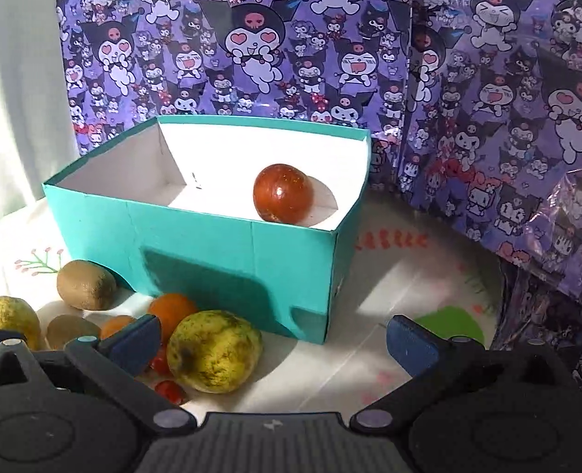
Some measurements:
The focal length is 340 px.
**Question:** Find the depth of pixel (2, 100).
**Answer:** ~34 centimeters

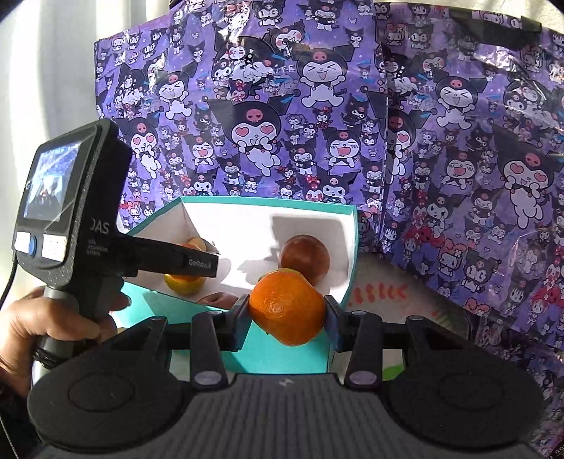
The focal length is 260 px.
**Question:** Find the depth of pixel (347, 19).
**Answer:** ~24 centimeters

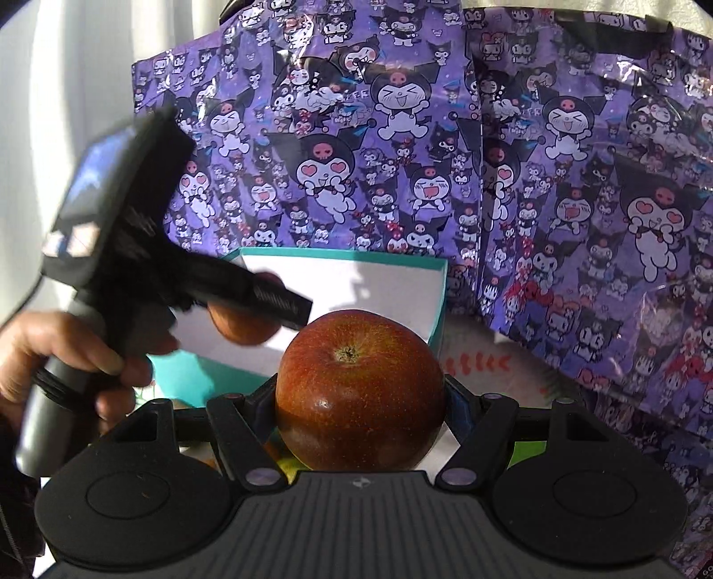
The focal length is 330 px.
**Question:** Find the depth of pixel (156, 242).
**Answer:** ~12 centimeters

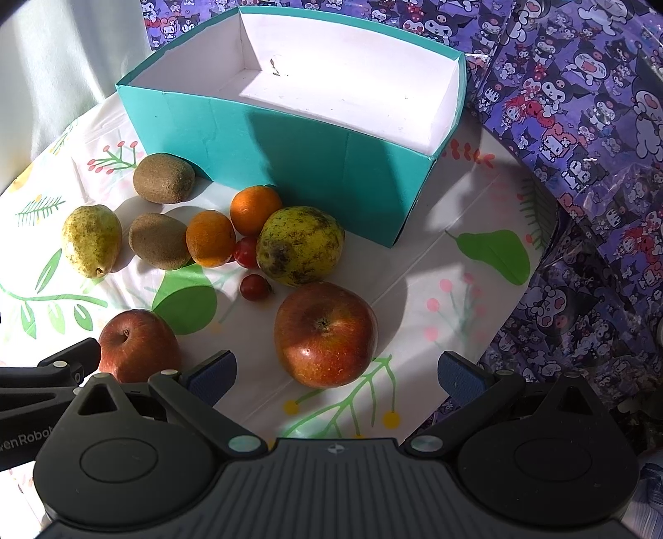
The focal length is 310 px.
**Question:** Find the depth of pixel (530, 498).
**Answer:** ~3 centimeters

